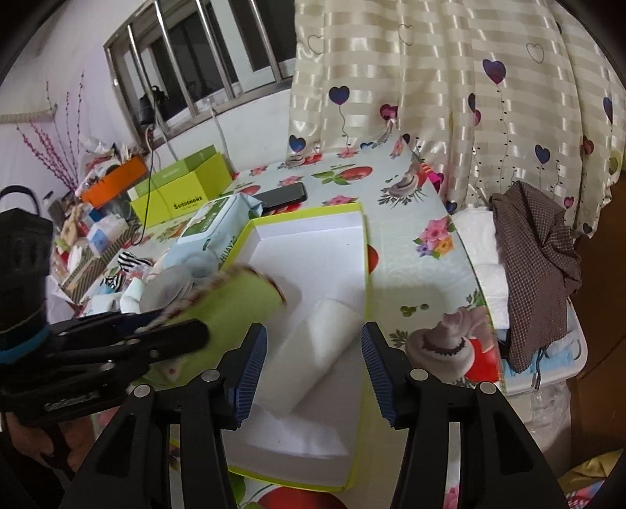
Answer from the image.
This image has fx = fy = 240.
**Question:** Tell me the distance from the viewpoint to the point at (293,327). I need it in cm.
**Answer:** 21.2

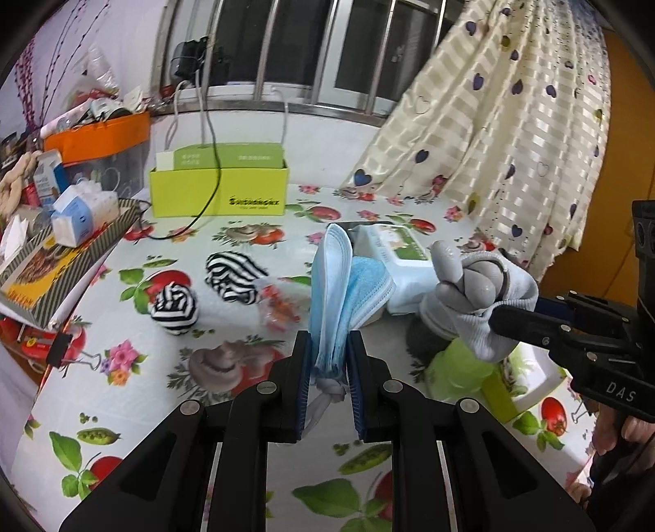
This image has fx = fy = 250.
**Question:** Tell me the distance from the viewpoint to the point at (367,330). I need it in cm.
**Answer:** 28.3

